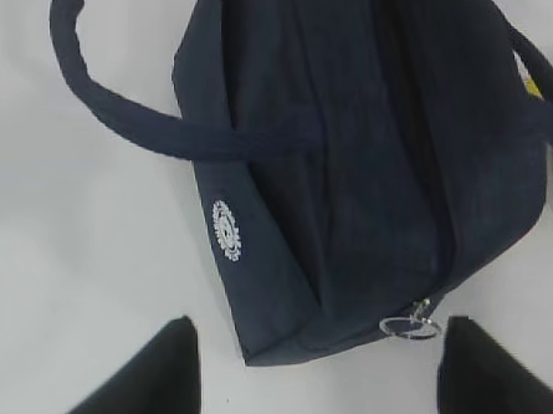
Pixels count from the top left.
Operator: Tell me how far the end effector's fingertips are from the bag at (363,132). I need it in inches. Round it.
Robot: ~5 inches
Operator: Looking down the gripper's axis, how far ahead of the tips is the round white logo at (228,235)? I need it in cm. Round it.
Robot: ~20 centimetres
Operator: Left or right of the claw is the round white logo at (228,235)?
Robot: left
